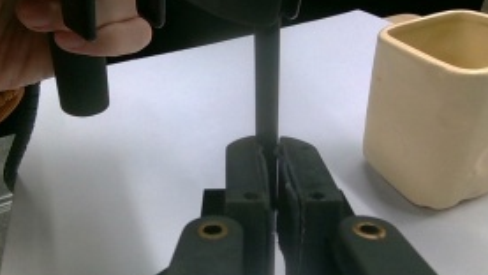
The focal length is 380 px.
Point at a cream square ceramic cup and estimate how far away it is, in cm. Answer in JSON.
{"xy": [458, 94], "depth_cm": 20.7}
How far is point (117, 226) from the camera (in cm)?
28.5
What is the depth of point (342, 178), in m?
0.302
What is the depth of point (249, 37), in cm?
55.8
